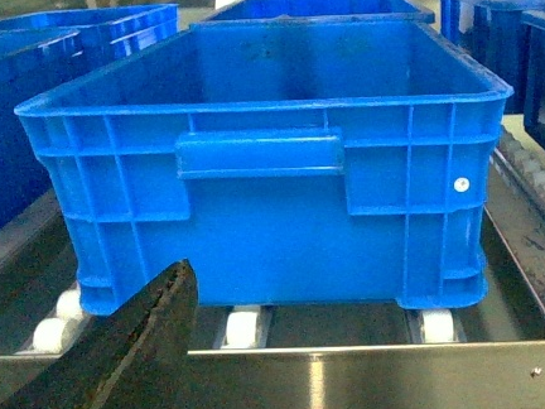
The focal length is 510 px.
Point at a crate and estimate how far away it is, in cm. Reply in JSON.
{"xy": [305, 157], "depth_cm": 31.2}
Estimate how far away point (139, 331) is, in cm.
7.8
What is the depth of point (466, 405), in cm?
34.1
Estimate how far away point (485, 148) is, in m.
0.328
